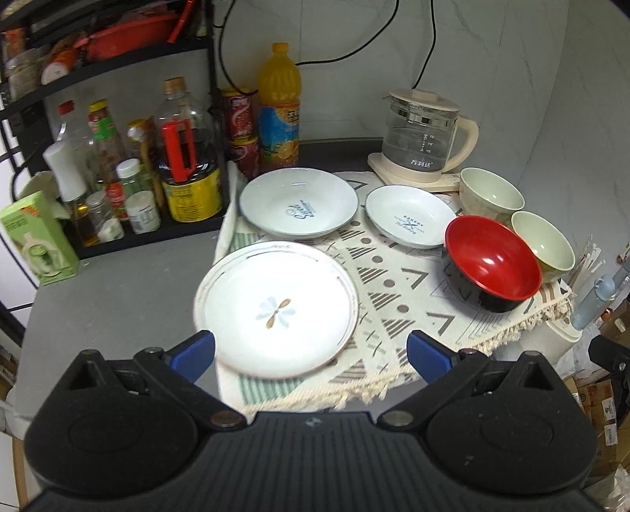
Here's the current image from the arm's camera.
camera range to the patterned cloth at (x=398, y=284): 402 mm
range to the big flower plate at (x=278, y=309): 359 mm
distant one of pixel (x=413, y=209), pixel (x=69, y=159): pixel (x=413, y=209)
